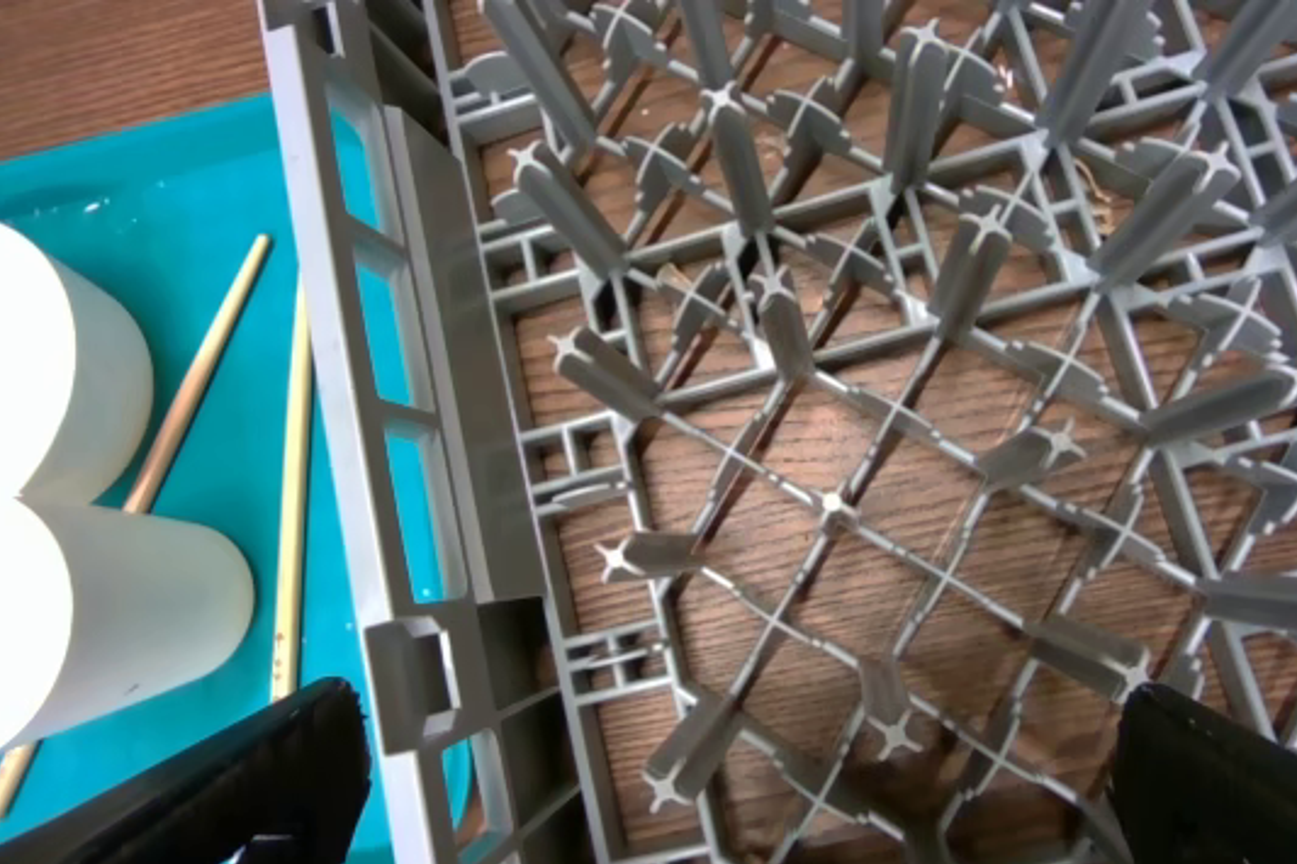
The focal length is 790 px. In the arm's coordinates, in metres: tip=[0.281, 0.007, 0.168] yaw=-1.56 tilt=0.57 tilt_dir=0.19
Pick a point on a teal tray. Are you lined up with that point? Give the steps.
Teal tray: pixel (147, 203)
Where the gripper would land: (798, 605)
Offset right in the image ≈ -0.271 m
Offset up in the image ≈ 0.159 m
Image right, in the arm's axes = (cos(yaw), sin(yaw)) = (cos(-1.56), sin(-1.56)) = (0.011, -1.000)
Image up, in the arm's axes = (-sin(yaw), cos(yaw)) = (1.000, 0.011)
Move = offset right * image right + offset up * image up = -0.271 * (0.011, -1.000) + 0.159 * (1.000, 0.011) = (0.156, 0.273) m
New position = tip + move = (0.281, 0.007) + (0.156, 0.273) = (0.437, 0.280) m
Distance to move = sqrt(0.156^2 + 0.273^2) = 0.314 m
Lined up (within 0.02 m)? 0.314 >= 0.02, so no
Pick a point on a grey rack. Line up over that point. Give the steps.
Grey rack: pixel (1271, 166)
Where the gripper would land: (798, 605)
Offset right in the image ≈ 0.156 m
Offset up in the image ≈ 0.142 m
Image right, in the arm's axes = (cos(yaw), sin(yaw)) = (cos(-1.56), sin(-1.56)) = (0.011, -1.000)
Image up, in the arm's axes = (-sin(yaw), cos(yaw)) = (1.000, 0.011)
Move = offset right * image right + offset up * image up = 0.156 * (0.011, -1.000) + 0.142 * (1.000, 0.011) = (0.144, -0.154) m
New position = tip + move = (0.281, 0.007) + (0.144, -0.154) = (0.425, -0.147) m
Distance to move = sqrt(0.144^2 + (-0.154)^2) = 0.211 m
Lined up before moving (within 0.02 m)? 0.211 >= 0.02, so no
